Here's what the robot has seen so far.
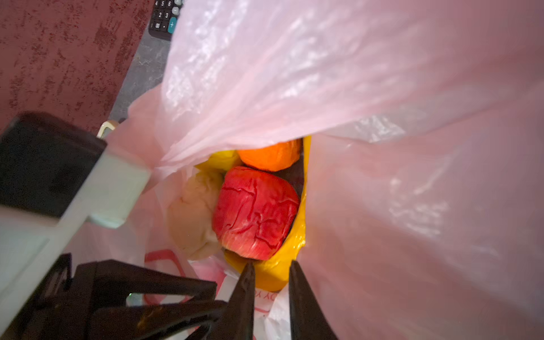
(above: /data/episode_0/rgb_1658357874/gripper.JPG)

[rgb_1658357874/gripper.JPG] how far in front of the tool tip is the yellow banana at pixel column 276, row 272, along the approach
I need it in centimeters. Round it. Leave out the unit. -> 4
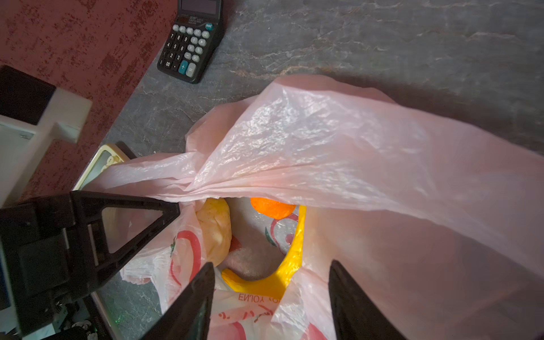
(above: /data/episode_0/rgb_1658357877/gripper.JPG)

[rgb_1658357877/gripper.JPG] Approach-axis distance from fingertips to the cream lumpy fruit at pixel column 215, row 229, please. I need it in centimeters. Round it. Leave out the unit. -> 9
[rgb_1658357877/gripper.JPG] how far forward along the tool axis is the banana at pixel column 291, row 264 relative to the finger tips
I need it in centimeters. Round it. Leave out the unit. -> 7
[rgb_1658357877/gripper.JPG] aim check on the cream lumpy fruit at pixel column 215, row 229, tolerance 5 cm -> No.
